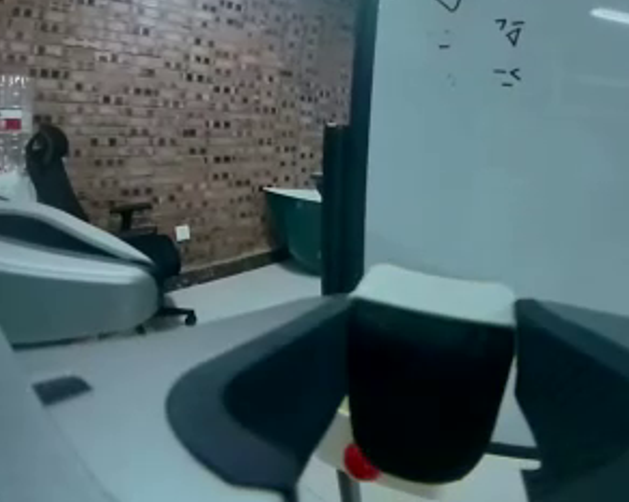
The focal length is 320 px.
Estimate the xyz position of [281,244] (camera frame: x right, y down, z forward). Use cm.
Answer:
(-27.8, -5.2, 292.3)

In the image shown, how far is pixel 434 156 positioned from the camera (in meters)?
0.246

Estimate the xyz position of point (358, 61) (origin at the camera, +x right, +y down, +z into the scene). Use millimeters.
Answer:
(31, -165, 257)

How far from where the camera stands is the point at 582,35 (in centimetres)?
14.5

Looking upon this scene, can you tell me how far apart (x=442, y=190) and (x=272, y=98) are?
254.9cm

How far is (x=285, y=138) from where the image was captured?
2675 mm

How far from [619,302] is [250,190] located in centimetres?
259.9

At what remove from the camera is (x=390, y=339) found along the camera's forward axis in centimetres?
10.4

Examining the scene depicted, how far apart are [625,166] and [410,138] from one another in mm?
179

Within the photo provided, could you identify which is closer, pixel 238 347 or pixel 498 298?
pixel 238 347

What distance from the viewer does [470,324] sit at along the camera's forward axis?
0.091 metres

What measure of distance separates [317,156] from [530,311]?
2947mm

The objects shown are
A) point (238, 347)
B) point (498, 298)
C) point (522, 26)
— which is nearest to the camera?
point (238, 347)

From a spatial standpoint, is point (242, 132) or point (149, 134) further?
point (242, 132)

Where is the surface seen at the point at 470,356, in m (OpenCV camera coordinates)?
(0.044, 0.035, 0.095)

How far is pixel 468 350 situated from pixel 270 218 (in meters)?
2.769

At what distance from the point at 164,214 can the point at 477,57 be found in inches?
94.54

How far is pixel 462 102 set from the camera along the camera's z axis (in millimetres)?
218

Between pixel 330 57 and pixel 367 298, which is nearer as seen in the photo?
pixel 367 298

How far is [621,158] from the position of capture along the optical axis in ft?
0.531

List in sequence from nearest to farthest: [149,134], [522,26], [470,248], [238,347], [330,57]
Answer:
[238,347]
[522,26]
[470,248]
[149,134]
[330,57]

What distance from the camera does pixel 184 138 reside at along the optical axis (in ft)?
7.312

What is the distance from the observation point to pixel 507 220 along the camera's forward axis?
9.01 inches
